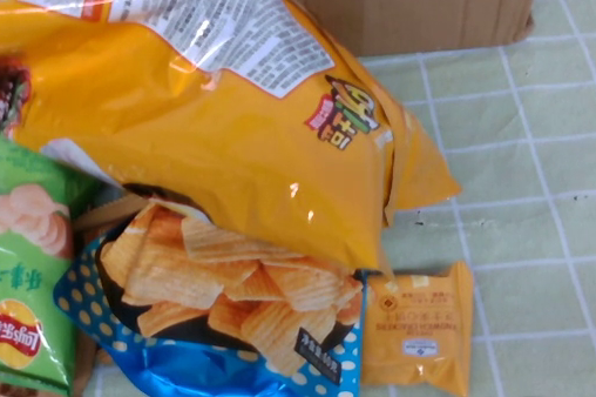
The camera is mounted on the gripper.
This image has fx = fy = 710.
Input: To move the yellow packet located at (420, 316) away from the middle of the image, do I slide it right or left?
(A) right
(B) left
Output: A
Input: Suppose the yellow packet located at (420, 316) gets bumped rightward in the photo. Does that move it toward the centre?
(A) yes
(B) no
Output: B
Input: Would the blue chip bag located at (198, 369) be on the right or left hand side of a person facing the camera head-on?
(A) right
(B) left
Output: A
